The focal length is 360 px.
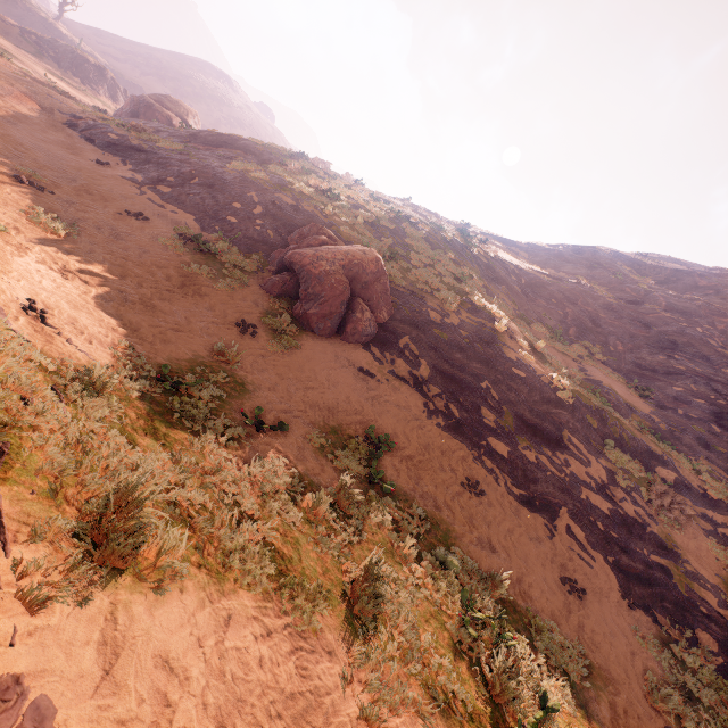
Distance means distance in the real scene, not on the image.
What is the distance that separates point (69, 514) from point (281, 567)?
2163mm

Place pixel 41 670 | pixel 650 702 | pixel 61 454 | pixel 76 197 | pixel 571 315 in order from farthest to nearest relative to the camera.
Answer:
1. pixel 571 315
2. pixel 76 197
3. pixel 650 702
4. pixel 61 454
5. pixel 41 670

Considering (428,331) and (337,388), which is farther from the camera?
(428,331)

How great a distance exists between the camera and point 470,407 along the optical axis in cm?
1113

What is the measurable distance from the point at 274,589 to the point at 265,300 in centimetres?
871

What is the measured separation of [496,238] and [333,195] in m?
21.0

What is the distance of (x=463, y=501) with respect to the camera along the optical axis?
8.21 m

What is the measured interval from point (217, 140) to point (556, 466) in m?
24.4

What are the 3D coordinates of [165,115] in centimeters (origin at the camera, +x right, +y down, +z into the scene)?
(-1633, -2044, 2994)

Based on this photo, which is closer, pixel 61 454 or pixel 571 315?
pixel 61 454

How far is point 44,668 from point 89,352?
4.05 metres

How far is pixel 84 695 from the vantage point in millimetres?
2041

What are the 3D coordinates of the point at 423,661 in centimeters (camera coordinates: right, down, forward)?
(70, 350, 429)

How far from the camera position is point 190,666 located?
2.59 m

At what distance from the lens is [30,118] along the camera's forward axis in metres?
15.0

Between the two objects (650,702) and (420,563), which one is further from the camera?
(650,702)

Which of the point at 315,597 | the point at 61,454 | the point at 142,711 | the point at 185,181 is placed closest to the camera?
the point at 142,711

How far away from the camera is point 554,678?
17.3 ft

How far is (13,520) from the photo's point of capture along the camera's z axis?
7.89ft

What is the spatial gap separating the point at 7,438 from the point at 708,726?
36.5 feet

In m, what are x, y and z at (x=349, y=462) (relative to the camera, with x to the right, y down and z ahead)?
(-0.27, 1.87, 6.90)

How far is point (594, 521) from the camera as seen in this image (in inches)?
379

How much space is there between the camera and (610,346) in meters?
21.5
